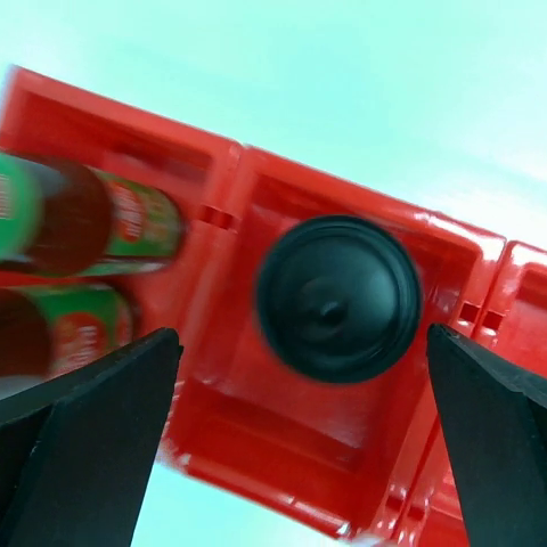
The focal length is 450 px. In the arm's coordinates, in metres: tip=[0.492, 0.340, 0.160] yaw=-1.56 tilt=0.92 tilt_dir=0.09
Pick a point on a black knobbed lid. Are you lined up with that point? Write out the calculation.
Black knobbed lid: at (340, 295)
Spot straight below the gripper: (307, 331)
Error right in the picture ≈ 0.012 m
Error up in the picture ≈ 0.012 m
Picture right, in the arm's axes = (cos(yaw), sin(yaw)) = (cos(-1.56), sin(-1.56)) = (0.011, -1.000)
Picture up, in the arm's axes = (-sin(yaw), cos(yaw)) = (1.000, 0.011)
Move = error right × picture right + error up × picture up = 0.012 × (0.011, -1.000) + 0.012 × (1.000, 0.011) = (0.012, -0.012) m
New position = tip + move = (0.492, 0.340) + (0.012, -0.012) = (0.504, 0.328) m
Distance to move = √(0.012² + (-0.012)²) = 0.017 m
Lined up (within 0.02 m)? 0.017 < 0.02, so yes
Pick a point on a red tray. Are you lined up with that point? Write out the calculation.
Red tray: at (329, 455)
Spot straight below the gripper: (307, 331)
Error right in the picture ≈ -0.004 m
Error up in the picture ≈ -0.083 m
Picture right, in the arm's axes = (cos(yaw), sin(yaw)) = (cos(-1.56), sin(-1.56)) = (0.011, -1.000)
Picture up, in the arm's axes = (-sin(yaw), cos(yaw)) = (1.000, 0.011)
Move = error right × picture right + error up × picture up = -0.004 × (0.011, -1.000) + (-0.083) × (1.000, 0.011) = (-0.083, 0.003) m
New position = tip + move = (0.492, 0.340) + (-0.083, 0.003) = (0.409, 0.343) m
Distance to move = √((-0.083)² + 0.003²) = 0.083 m
Lined up (within 0.02 m)? 0.083 ≥ 0.02, so no
